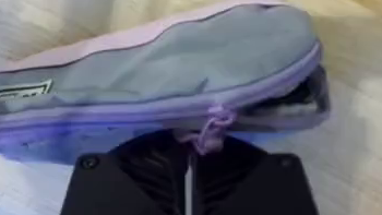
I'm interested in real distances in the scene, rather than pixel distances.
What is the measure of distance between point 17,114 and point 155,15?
0.113 metres

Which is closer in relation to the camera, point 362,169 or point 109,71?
point 109,71

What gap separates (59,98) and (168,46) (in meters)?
0.063

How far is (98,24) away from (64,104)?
0.088 meters

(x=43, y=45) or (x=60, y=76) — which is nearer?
(x=60, y=76)

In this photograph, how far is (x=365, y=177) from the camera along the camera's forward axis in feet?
0.846

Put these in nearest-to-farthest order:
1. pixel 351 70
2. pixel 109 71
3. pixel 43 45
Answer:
pixel 109 71 → pixel 351 70 → pixel 43 45

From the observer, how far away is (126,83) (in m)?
0.202

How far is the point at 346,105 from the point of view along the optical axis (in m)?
0.253

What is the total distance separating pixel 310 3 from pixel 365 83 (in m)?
0.061

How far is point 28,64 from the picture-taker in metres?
0.243

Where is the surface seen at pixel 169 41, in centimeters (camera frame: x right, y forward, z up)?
(-1.2, 21.4, 3.5)

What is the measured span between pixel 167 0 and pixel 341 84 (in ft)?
0.404

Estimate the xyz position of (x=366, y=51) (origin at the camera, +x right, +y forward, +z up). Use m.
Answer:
(0.108, 0.248, 0.034)

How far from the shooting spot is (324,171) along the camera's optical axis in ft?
0.856

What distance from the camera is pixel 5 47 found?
280 mm

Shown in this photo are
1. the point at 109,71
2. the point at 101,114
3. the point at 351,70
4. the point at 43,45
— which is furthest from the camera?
the point at 43,45

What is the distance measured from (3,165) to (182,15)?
0.562ft

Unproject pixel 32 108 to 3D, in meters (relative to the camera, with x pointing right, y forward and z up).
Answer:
(-0.079, 0.196, -0.001)

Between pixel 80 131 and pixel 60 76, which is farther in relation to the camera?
pixel 60 76

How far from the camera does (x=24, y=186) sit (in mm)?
292

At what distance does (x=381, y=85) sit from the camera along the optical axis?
0.249 m

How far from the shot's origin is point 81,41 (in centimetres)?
25.2
